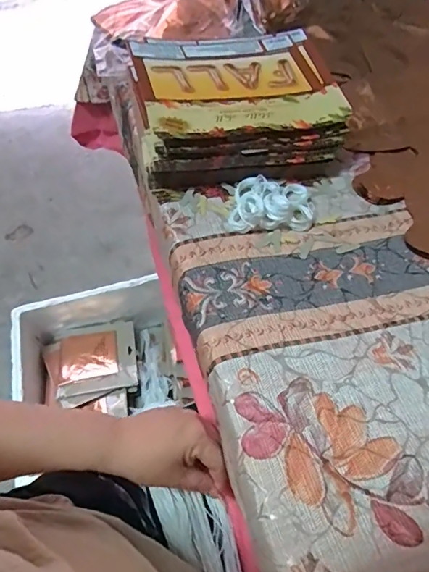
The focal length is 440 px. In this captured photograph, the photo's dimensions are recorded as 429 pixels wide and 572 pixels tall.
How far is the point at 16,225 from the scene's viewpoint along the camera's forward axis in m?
1.348

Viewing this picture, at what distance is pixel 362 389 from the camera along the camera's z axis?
1.146ft

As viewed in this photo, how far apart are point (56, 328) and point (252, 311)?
0.720m

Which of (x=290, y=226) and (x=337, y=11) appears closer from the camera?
(x=290, y=226)

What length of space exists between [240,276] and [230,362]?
8.6cm

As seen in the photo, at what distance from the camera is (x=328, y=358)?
0.362m

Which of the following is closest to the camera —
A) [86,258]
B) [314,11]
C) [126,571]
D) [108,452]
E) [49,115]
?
[126,571]

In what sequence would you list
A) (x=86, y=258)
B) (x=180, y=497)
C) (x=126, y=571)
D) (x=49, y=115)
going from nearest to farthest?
1. (x=126, y=571)
2. (x=180, y=497)
3. (x=86, y=258)
4. (x=49, y=115)

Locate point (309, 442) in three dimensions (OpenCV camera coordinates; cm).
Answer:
(7.0, 11.5, 32.1)

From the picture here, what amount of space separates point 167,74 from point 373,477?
41.8 cm

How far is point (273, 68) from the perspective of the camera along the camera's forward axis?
0.482 meters

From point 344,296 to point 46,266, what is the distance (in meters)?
1.054

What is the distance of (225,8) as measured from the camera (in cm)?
59.9

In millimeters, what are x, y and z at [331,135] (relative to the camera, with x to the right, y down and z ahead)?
(119, -153, 444)

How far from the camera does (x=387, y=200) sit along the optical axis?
46.7cm

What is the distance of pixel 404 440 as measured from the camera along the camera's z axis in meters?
0.328

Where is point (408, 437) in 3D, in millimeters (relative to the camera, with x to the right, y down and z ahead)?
(147, 115, 330)

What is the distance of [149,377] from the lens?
0.917m

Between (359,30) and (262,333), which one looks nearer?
(262,333)

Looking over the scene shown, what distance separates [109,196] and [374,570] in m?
1.308

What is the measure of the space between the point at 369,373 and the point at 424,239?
16.9 centimetres

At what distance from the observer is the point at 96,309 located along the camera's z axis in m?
0.971

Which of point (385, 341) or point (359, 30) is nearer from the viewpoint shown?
point (385, 341)
